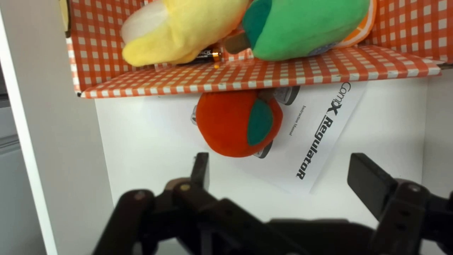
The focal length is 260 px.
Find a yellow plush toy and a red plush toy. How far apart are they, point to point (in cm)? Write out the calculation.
Yellow plush toy: at (173, 27), depth ~ 21.2 cm
Red plush toy: at (239, 115), depth ~ 21.2 cm
Gap in the image plane ~ 8.9 cm
Depth gap = 21.2 - 21.2 = 0.0 cm
Total distance = sqrt(gap in the image plane**2 + depth gap**2) = sqrt(8.9**2 + 0.0**2) = 8.9 cm
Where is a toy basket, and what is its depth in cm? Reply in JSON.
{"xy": [403, 50], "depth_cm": 19.0}
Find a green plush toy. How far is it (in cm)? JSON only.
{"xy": [294, 28], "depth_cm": 16.1}
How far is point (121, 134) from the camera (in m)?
0.333
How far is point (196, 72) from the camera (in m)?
0.217
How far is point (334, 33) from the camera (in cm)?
16.2
